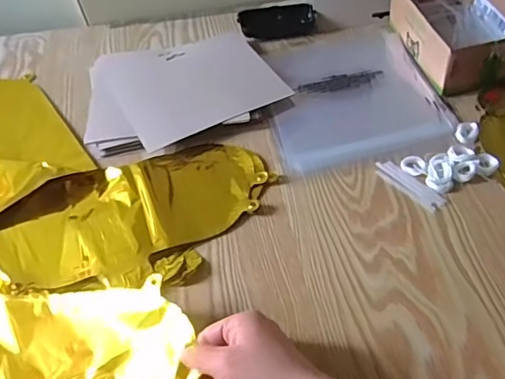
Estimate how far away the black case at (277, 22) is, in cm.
76.1
